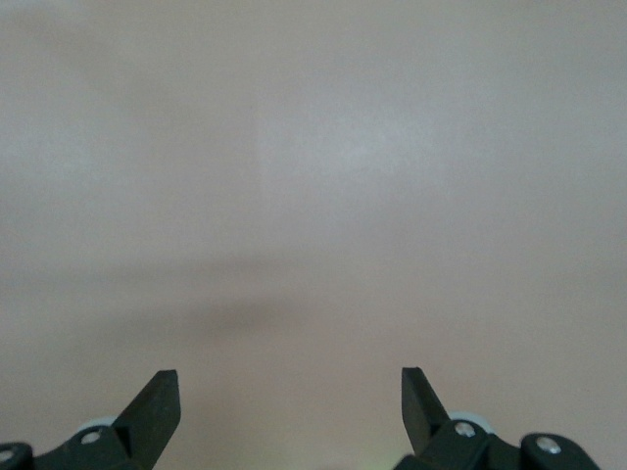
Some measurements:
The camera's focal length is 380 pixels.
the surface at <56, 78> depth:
59.5 centimeters.
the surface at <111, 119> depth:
60.6 centimeters.
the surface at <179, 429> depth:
67.1 centimeters.
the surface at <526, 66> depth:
60.9 centimeters.
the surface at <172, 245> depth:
63.2 centimeters.
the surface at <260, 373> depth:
66.3 centimeters.
